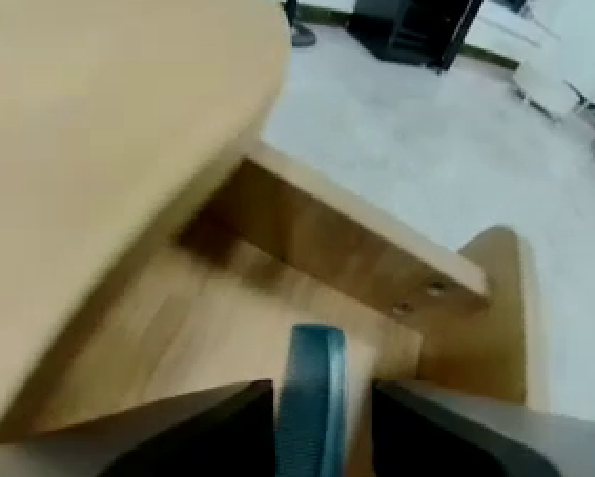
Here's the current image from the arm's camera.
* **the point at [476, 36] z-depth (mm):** 1723
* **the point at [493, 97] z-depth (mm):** 1469
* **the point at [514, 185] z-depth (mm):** 1008
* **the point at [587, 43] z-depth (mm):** 1669
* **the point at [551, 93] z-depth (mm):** 1503
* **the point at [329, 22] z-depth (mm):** 1444
